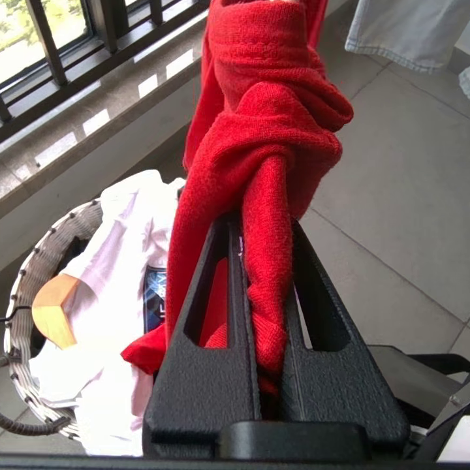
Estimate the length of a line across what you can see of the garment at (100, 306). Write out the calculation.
Physical size ≈ 38.4 cm
Edge pixels: (80, 440), (120, 182)
Size in the image = sqrt((120 - 80)^2 + (440 - 182)^2) = 261 px
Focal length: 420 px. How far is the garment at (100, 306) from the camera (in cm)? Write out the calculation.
Distance = focal length * physical size / size in the image = 420 * 38.4 / 261 = 61.8 cm
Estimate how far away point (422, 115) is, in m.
1.289
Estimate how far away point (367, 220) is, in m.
1.114
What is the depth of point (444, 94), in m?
1.333
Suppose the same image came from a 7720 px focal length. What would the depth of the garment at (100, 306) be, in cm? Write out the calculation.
Distance = focal length * physical size / size in the image = 7720 * 38.4 / 261 = 1135.8 cm
